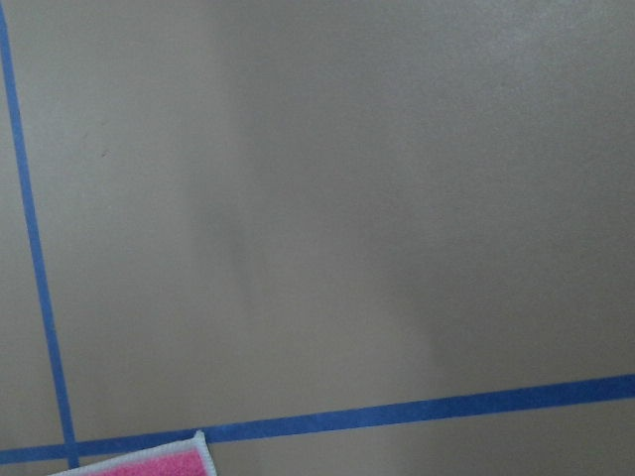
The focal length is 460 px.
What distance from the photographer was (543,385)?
21.1cm

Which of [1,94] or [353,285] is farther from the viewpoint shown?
[1,94]

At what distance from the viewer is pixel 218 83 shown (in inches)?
10.92

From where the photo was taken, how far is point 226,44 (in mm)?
276

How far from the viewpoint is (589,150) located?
20.7cm

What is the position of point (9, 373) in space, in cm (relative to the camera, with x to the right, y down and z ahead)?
(-22.7, 10.1, 33.6)

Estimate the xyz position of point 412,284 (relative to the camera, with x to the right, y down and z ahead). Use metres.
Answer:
(0.048, 0.024, 0.234)

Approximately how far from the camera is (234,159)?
27.2 centimetres

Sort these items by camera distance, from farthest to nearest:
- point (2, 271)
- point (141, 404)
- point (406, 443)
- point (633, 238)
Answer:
point (2, 271) → point (141, 404) → point (406, 443) → point (633, 238)

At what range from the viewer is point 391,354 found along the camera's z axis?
0.24 metres

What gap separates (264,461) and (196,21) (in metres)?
0.27

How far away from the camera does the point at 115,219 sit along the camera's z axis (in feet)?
0.99

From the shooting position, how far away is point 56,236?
0.32m

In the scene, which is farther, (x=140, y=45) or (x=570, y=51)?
(x=140, y=45)

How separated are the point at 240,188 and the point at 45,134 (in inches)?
6.59

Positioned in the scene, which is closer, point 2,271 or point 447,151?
point 447,151

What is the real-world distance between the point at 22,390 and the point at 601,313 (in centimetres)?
37.2

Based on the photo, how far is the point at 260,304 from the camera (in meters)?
0.26

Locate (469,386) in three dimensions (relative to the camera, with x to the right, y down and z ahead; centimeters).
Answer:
(7.4, 7.3, 22.3)

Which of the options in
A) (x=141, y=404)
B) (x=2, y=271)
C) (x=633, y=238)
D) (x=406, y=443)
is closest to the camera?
(x=633, y=238)

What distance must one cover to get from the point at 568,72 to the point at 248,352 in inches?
8.60

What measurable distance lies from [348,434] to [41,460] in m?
0.23

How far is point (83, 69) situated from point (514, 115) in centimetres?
28.0
